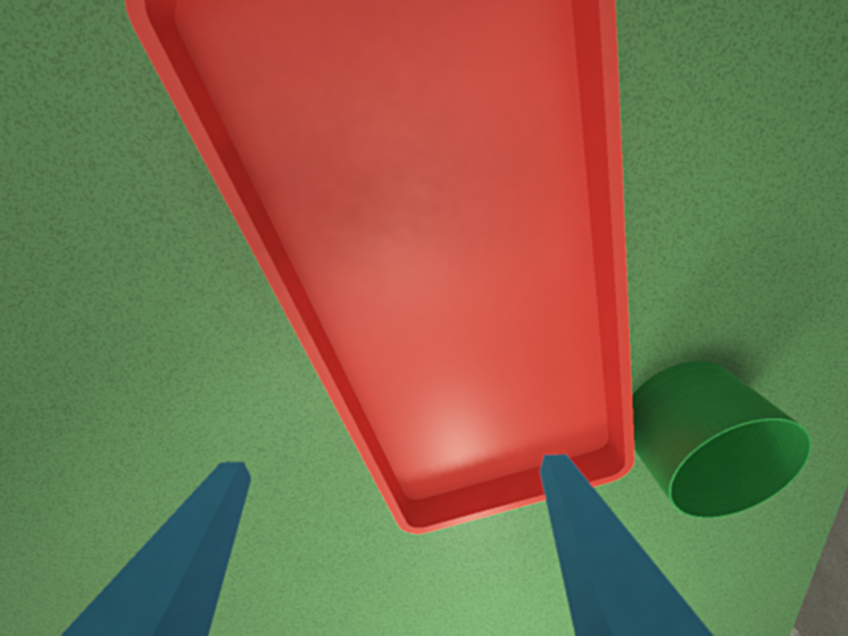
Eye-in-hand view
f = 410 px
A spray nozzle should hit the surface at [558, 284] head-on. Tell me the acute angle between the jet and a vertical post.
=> 0 degrees
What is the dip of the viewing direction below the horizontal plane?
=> 61 degrees
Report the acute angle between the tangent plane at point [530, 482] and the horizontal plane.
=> 90 degrees
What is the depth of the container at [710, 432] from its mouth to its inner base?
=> 2.4 inches
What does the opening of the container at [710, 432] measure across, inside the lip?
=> 3.7 inches
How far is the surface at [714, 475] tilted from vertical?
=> 1 degree
